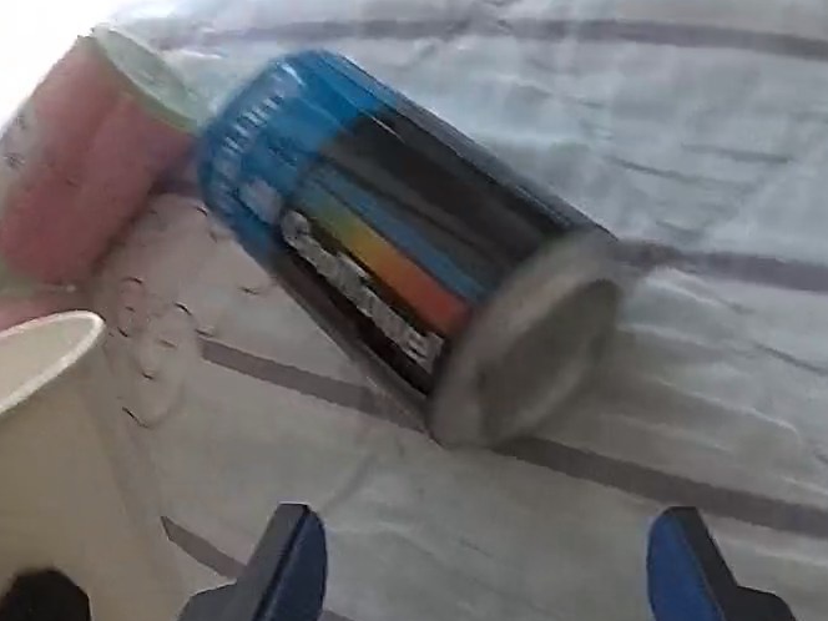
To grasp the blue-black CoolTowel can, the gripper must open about 0.06 m.
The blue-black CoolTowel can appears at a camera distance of 0.16 m.
